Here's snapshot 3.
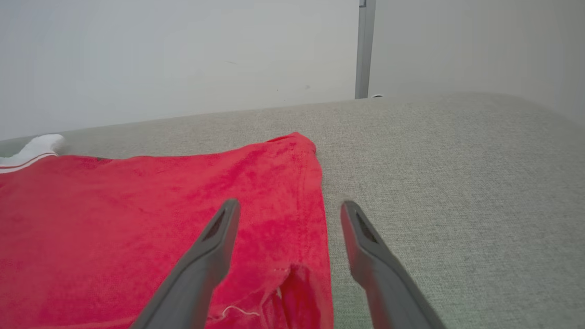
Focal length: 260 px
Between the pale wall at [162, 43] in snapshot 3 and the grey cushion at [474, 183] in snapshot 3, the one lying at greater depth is the pale wall.
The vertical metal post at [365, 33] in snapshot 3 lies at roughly 510 mm from the camera.
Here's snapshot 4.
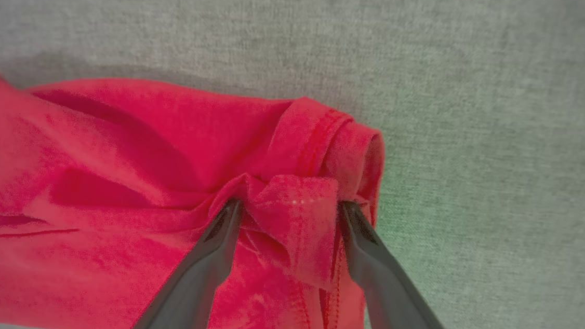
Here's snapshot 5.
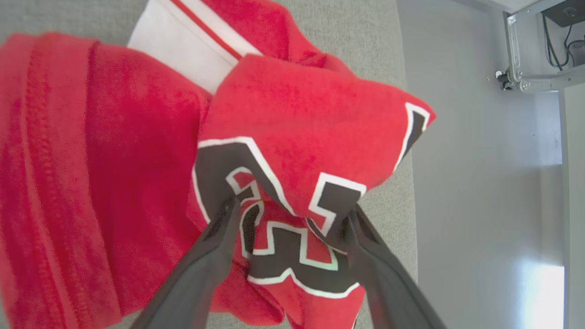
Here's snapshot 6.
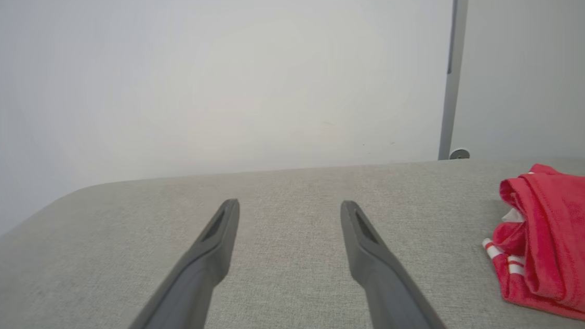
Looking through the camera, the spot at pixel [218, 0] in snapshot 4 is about 93 mm away.
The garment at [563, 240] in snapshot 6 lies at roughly 174 mm from the camera.
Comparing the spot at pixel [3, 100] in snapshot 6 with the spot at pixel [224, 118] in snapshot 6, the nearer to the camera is the spot at pixel [224, 118] in snapshot 6.
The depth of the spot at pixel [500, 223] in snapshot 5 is 769 mm.
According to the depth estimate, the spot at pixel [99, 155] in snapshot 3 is 252 mm from the camera.
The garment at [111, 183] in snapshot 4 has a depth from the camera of 100 mm.
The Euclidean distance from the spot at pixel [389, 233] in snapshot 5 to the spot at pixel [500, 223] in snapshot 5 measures 806 mm.
